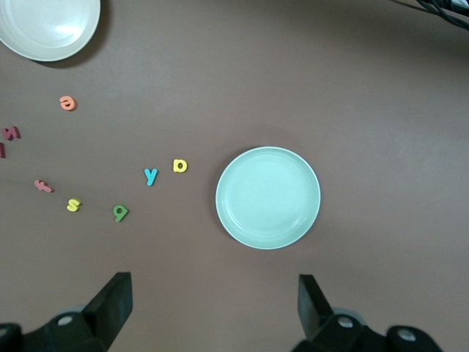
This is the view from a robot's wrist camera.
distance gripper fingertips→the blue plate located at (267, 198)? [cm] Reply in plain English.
The separation between the fingertips and the blue plate located at (267, 198) measures 39.8 cm.
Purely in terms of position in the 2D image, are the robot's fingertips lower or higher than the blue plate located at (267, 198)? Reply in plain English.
In the 2D image, the robot's fingertips appear lower than the blue plate located at (267, 198).
